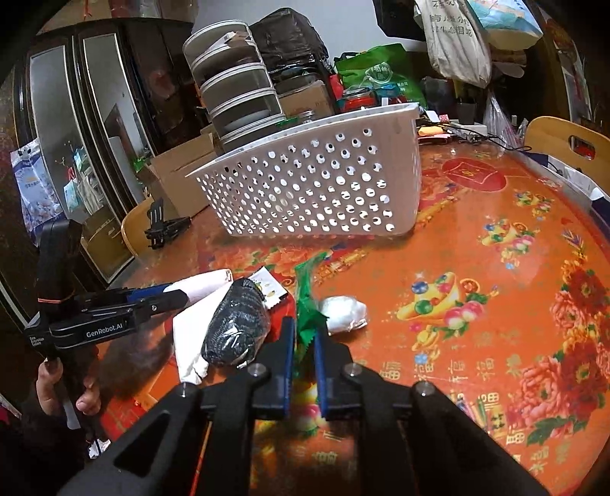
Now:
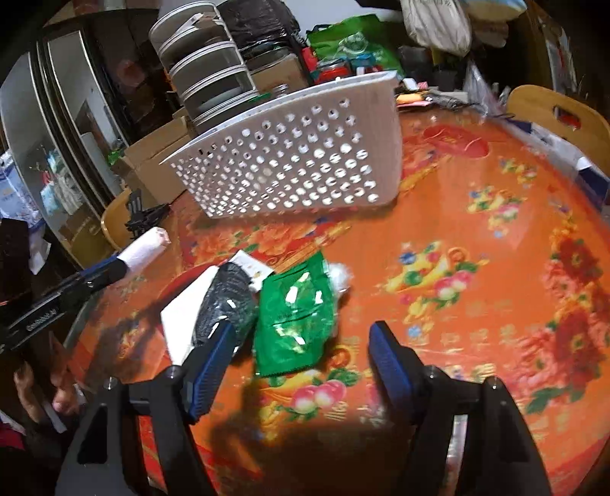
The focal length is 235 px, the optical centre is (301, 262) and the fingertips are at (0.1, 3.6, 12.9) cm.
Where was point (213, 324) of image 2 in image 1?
[228, 336]
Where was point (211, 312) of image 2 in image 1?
[225, 325]
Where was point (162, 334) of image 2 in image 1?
[171, 342]
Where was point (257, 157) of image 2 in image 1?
[281, 180]
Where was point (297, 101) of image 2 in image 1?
[323, 128]
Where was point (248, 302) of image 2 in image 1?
[261, 318]
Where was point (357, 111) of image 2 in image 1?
[379, 141]
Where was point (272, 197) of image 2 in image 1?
[292, 220]
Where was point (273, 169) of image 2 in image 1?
[295, 192]
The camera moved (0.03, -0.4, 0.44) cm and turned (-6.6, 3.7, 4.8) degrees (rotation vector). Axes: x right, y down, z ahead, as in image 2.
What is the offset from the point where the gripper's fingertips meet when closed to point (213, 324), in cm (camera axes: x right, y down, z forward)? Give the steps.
Match in image 1: (228, 336)
Lens distortion: too large to triangulate
Depth ~ 13.8 cm
Right of the camera ~ -5.6 cm
Down from the camera ~ 3.9 cm
Offset = (right, down, depth) - fingertips = (-5.6, 3.9, 13.8) - (0.1, 3.6, 12.9) = (-5.7, 0.3, 0.9) cm
Would closing now pinch that exact spot? no
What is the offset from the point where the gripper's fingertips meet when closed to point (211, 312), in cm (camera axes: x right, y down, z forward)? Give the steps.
Match in image 1: (225, 325)
Lens distortion: small
With the camera's turn undone = (225, 325) rotated by (6.6, -3.7, -4.8) degrees = (215, 305)
Shift in y = 305 - 312 = -7 px, too small to triangulate
Depth ~ 14.3 cm
Right of the camera ~ -5.9 cm
Down from the camera ~ 3.3 cm
Offset = (right, down, depth) - fingertips = (-5.9, 3.3, 14.3) - (0.1, 3.6, 12.9) = (-6.0, -0.3, 1.4) cm
Would closing now pinch that exact spot? no
